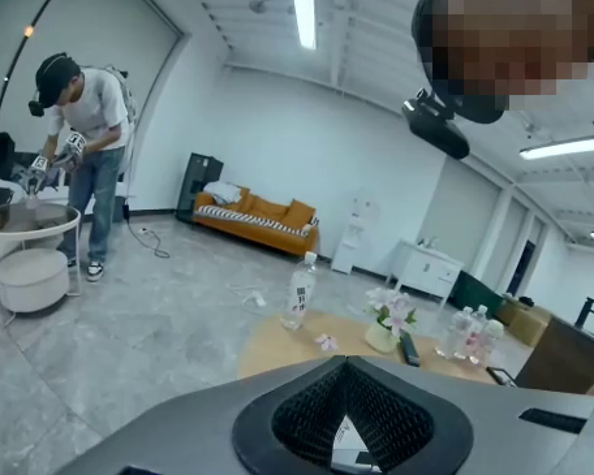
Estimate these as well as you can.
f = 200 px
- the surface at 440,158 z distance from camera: 2.67m
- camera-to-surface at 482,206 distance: 2.70m
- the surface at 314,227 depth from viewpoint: 2.86m
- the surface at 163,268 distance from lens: 1.51m
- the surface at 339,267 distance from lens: 2.87m
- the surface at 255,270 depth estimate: 2.05m
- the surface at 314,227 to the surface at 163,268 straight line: 1.95m
